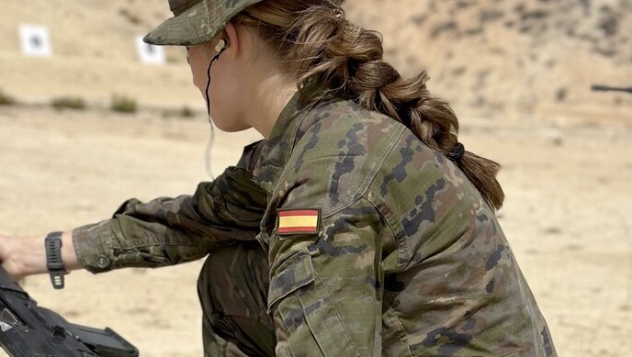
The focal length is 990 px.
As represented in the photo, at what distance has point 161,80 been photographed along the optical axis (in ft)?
76.5

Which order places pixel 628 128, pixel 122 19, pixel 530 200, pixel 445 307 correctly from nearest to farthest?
pixel 445 307, pixel 530 200, pixel 628 128, pixel 122 19

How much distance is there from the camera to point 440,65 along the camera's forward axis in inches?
1158

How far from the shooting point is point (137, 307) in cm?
515

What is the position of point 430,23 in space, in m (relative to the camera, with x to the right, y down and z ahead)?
(3.63, -4.93, 31.45)

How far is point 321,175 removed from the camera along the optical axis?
1584 mm

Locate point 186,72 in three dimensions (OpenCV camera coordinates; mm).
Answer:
(-3305, -2729, 25194)

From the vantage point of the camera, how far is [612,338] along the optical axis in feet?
16.7

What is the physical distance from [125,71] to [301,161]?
2244 centimetres

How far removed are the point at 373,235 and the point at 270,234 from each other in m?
0.23

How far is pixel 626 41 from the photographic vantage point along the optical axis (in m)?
26.4

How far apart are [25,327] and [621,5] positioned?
91.4ft

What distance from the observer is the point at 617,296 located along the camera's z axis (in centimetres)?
606

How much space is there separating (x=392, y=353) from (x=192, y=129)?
13.5m

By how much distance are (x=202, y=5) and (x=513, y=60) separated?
26.8m

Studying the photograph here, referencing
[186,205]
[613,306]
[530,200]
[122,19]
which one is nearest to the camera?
[186,205]

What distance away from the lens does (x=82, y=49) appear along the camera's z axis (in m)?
26.7

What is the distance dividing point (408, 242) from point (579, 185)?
10.0m

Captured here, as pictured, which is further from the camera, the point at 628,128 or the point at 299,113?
the point at 628,128

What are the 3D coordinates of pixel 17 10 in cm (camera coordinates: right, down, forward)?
(-838, -473, 2747)

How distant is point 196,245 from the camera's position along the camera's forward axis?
2534mm

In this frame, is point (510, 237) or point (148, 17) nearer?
point (510, 237)

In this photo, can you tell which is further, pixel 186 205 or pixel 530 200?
pixel 530 200
